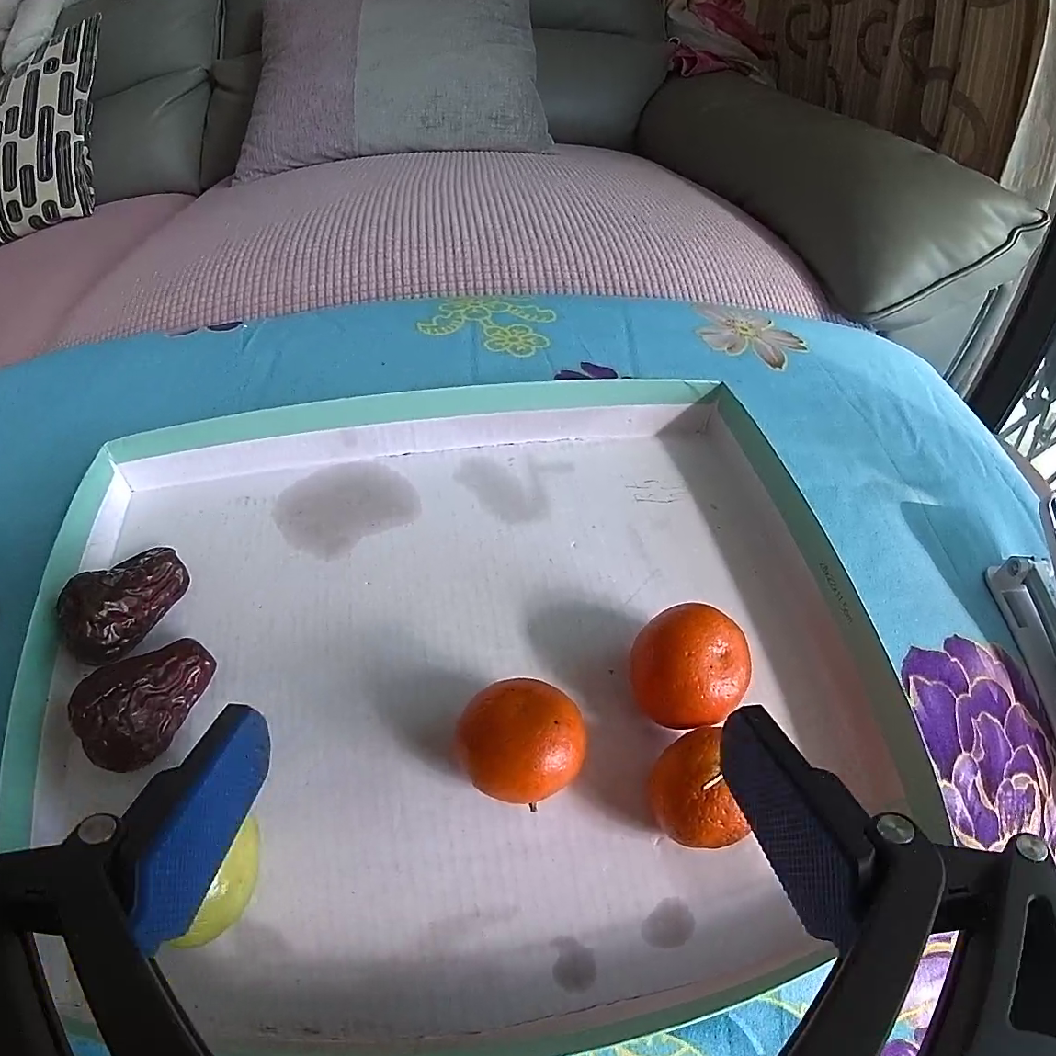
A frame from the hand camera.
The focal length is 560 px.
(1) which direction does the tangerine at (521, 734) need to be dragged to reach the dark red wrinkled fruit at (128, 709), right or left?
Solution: Left
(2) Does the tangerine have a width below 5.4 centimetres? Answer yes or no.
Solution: Yes
